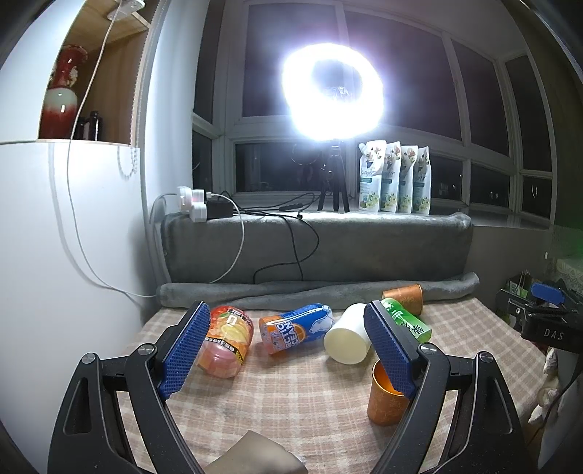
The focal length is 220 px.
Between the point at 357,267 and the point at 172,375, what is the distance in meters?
0.478

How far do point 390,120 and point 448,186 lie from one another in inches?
23.47

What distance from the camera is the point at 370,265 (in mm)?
496

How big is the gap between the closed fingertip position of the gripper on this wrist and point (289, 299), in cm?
34.9

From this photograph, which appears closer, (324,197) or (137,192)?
(137,192)

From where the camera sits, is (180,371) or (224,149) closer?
(180,371)

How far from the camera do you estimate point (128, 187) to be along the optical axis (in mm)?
410

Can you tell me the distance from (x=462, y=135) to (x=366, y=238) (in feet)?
4.607

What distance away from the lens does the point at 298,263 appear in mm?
495

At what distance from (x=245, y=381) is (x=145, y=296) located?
342mm

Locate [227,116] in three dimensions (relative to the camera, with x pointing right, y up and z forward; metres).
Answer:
(-0.328, 0.695, 1.066)

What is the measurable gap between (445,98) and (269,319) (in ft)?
5.627

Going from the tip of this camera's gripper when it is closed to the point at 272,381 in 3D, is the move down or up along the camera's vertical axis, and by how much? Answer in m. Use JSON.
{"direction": "down", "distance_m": 0.172}

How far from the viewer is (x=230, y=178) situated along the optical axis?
117.5 centimetres

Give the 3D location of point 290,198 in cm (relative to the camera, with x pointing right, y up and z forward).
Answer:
(1.5, 24.4, 122.1)

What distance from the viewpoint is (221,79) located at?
977mm

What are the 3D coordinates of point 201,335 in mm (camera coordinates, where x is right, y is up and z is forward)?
(-42, -45, 97)

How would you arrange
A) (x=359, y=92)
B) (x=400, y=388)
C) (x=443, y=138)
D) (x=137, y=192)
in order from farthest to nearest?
(x=443, y=138) → (x=359, y=92) → (x=137, y=192) → (x=400, y=388)

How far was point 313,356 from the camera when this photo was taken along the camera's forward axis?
34.1 centimetres

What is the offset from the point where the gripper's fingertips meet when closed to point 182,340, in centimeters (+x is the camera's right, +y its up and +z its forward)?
(-4.3, -0.6, -5.2)

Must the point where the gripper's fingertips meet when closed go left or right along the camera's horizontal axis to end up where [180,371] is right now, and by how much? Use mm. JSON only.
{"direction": "left", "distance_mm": 43}

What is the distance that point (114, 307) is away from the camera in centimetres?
35.3

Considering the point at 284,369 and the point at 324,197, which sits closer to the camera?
the point at 284,369

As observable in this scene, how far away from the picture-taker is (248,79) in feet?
3.375

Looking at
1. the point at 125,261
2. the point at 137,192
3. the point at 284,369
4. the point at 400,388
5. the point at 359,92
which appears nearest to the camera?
the point at 400,388

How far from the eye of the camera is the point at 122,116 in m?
0.379

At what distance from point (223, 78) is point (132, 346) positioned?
1298 mm
